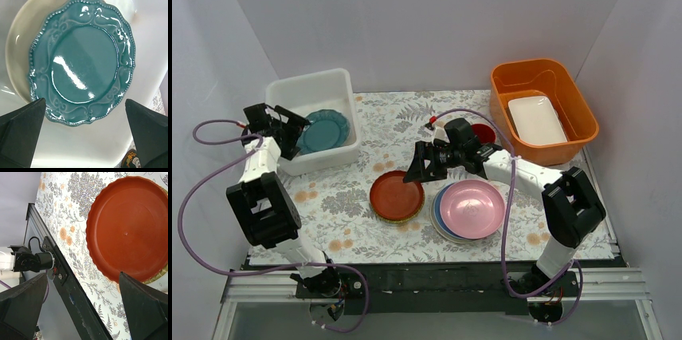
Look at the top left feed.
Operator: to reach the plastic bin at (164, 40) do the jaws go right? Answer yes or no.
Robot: yes
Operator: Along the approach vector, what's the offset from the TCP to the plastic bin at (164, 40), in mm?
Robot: ~184 mm
